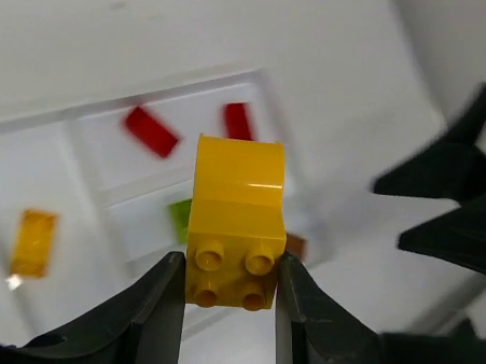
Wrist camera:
the small yellow plastic brick at <38, 223> grip opening (cm): 3.1
width (the yellow lego at <236, 231>) (cm): 3.1
the yellow lego at <236, 231> real-world length (cm): 6.0
